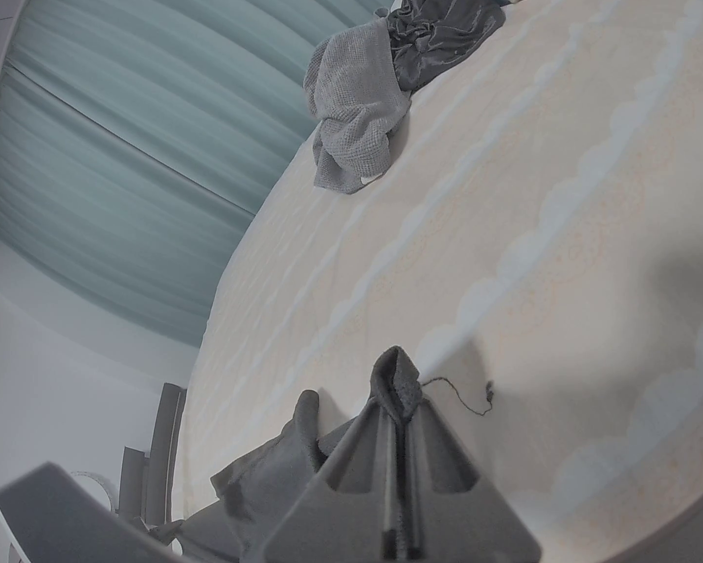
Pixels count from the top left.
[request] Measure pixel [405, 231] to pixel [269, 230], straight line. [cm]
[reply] Roughly 52.1cm in a straight line.
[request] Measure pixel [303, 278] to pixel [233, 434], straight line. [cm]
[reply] Roughly 23.2cm in a straight line.
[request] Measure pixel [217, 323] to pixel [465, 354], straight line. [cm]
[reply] Roughly 84.3cm in a straight line.
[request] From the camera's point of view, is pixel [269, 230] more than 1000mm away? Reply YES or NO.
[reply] NO
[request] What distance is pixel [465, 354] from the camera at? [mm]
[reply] It's 96mm away.
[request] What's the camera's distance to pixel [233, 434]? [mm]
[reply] About 300mm.
